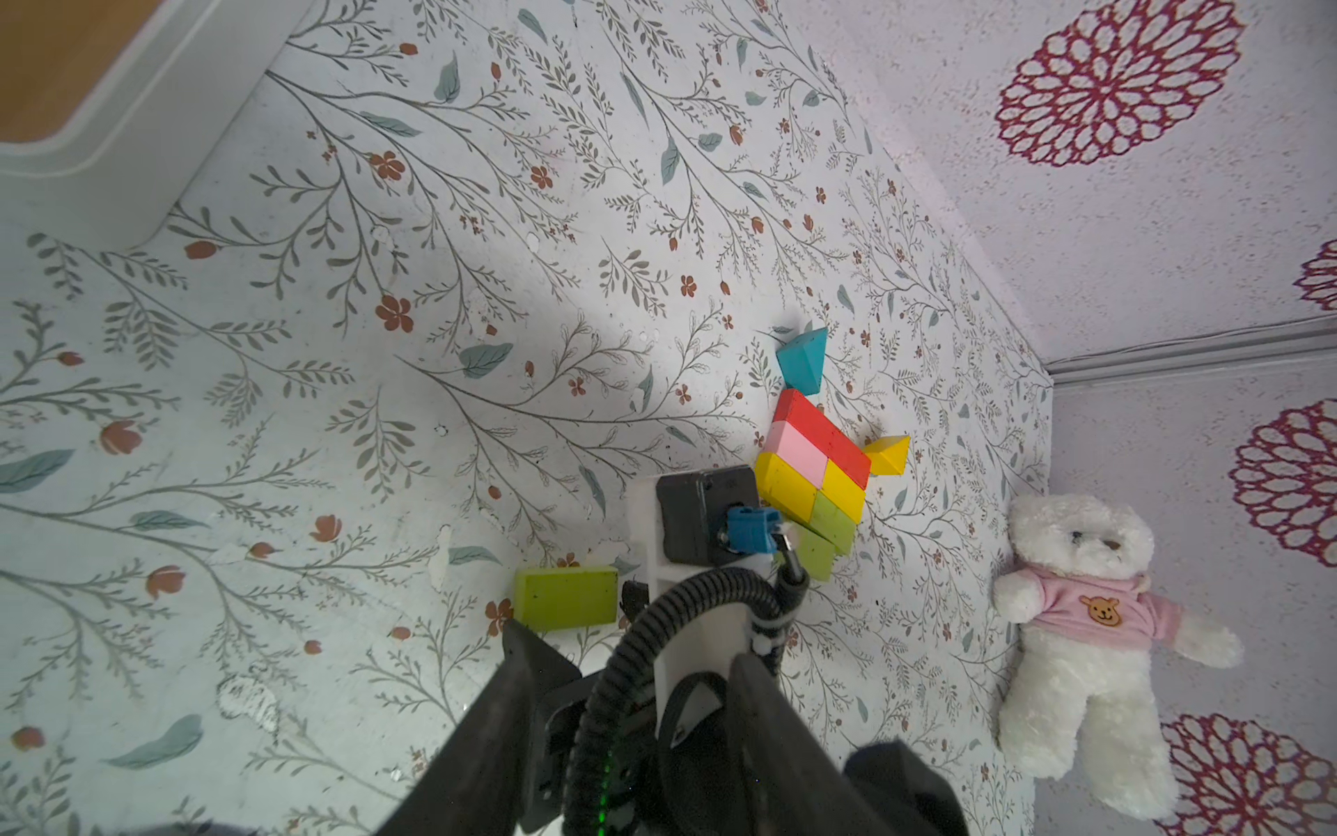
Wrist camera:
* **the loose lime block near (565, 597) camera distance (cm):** 26.3
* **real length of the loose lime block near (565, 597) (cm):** 6.0
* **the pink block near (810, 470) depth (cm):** 38.7
